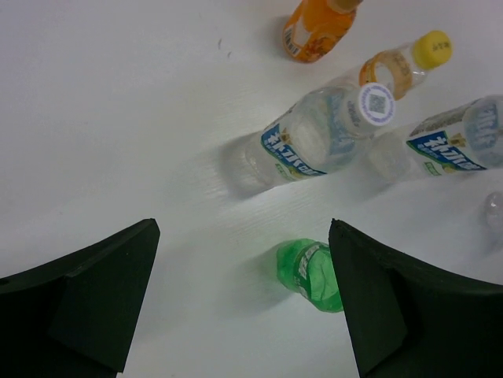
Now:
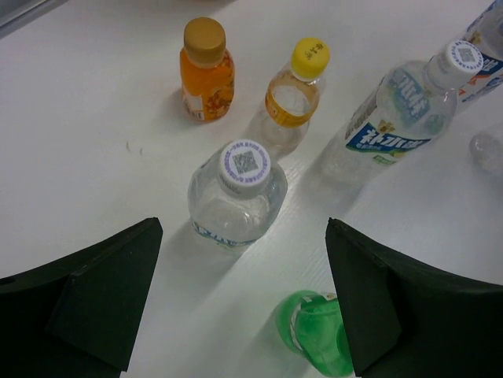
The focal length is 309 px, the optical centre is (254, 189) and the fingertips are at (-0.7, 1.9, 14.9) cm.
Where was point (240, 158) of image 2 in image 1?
[374, 98]
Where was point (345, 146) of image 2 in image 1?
[405, 142]
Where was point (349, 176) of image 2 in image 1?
[388, 169]
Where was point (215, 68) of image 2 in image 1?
[341, 15]
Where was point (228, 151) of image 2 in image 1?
[369, 88]
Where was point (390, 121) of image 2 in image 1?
[465, 138]
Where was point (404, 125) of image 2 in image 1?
[471, 147]
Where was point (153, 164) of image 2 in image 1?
[235, 72]
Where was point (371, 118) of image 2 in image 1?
[449, 128]
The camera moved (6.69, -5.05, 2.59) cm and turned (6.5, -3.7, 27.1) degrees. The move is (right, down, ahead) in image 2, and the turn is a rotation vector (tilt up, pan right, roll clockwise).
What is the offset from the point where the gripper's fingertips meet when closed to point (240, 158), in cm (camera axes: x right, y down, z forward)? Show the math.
In image 1: (374, 98)
Lens distortion: small
Without the rotation = (374, 98) rotated by (-6.5, 3.7, -27.1) degrees = (346, 84)
Shift in x = 346 − 240 = 106 px
Pixels from centre = 346 − 254 = 92 px
Depth = (focal length × move right − pixels from centre × move ahead) ÷ shift = (309 × 6.69 − 92 × 2.59) ÷ 106 = (2067.21 − 238.28) ÷ 106 = 1828.93 ÷ 106 = 17.3 cm
Right of the camera = (x − centre x) × depth ÷ focal length = (240 − 254) × 17.3 ÷ 309 = -0.8 cm
Down from the camera = (y − centre y) × depth ÷ focal length = (158 − 189) × 17.3 ÷ 309 = -1.7 cm
Offset = (right, down, depth) − fingertips = (-0.8, -1.7, 17.3) − (-0.7, 1.9, 14.9) = (-0.1, -3.6, 2.4) cm
Would the fingertips close on that exact spot? no
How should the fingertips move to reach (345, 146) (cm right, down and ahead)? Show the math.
In image 1: (405, 142)
Lens distortion: small
Without the rotation = (405, 142) rotated by (-6.5, 3.7, -27.1) degrees = (395, 107)
Shift in x = 395 − 345 = 50 px
Pixels from centre = 395 − 254 = 141 px
Depth = (focal length × move right − pixels from centre × move ahead) ÷ shift = (309 × 6.69 − 141 × 2.59) ÷ 50 = (2067.21 − 365.19) ÷ 50 = 1702.02 ÷ 50 = 34.0 cm
Right of the camera = (x − centre x) × depth ÷ focal length = (345 − 254) × 34.0 ÷ 309 = 10.0 cm
Down from the camera = (y − centre y) × depth ÷ focal length = (146 − 189) × 34.0 ÷ 309 = -4.7 cm
Offset = (right, down, depth) − fingertips = (10.0, -4.7, 34.0) − (-0.7, 1.9, 14.9) = (10.7, -6.6, 19.1) cm
Would the fingertips close on that exact spot? no
